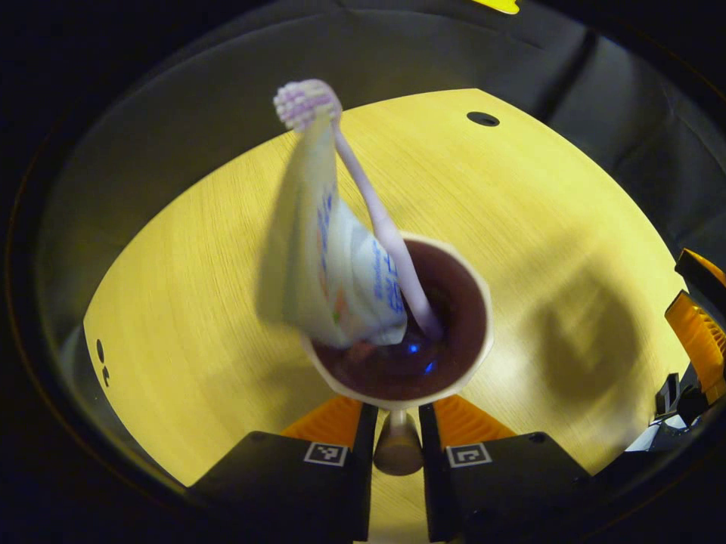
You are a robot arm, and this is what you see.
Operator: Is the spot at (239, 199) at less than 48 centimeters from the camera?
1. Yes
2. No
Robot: 1.
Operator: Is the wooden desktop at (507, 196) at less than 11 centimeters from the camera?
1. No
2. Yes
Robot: 1.
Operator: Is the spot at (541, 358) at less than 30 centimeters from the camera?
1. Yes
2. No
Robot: 1.
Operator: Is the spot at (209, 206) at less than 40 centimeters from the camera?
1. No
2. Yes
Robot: 2.
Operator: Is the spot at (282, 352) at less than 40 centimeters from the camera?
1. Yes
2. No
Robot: 1.
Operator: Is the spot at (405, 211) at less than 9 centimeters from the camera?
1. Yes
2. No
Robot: 2.
